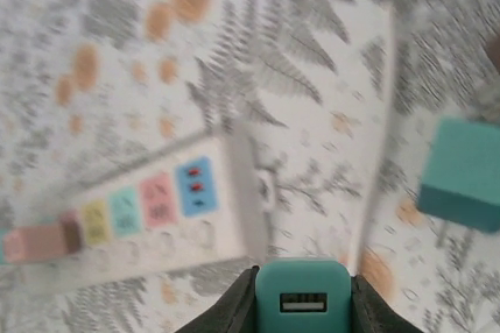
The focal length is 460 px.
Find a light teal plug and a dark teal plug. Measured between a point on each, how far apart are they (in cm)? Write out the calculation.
Light teal plug: at (474, 176), depth ≈ 19.9 cm
Dark teal plug: at (303, 295), depth ≈ 12.1 cm
Offset across the image ≈ 8.3 cm
Depth offset = 19.9 - 12.1 = 7.8 cm
Total distance = sqrt(offset across the image^2 + depth offset^2) = sqrt(8.3^2 + 7.8^2) = 11.4 cm
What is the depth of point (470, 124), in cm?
20.1
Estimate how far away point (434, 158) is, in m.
0.211
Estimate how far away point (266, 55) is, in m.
0.293
